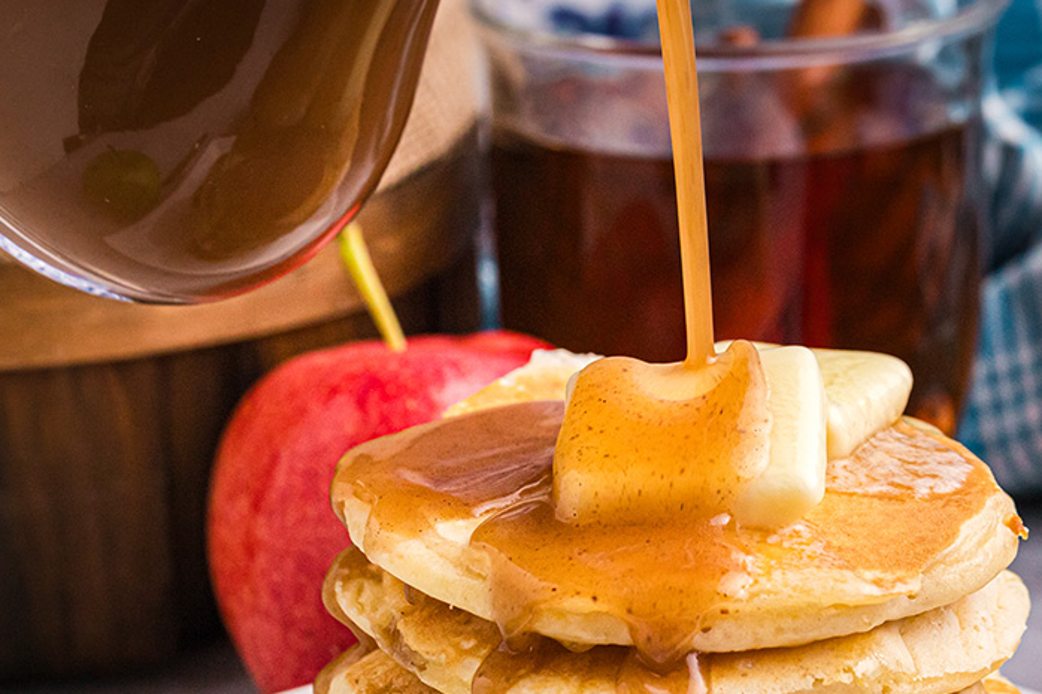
The distance from the camera to the dark amber liquid seen at (763, 252) is 55.3 centimetres.
Measured in 3D, the distance from the red apple seen at (299, 475) to the dark amber liquid seen at (763, 252) is 9.7 centimetres.
Along the camera's viewing axis, the red apple seen at (299, 475) is 51.3 centimetres out.
The Euclidean distance from pixel (18, 141) to pixel (742, 512) measures 11.0 centimetres.
The z-distance from the camera to pixel (742, 512) is 40.4 centimetres.
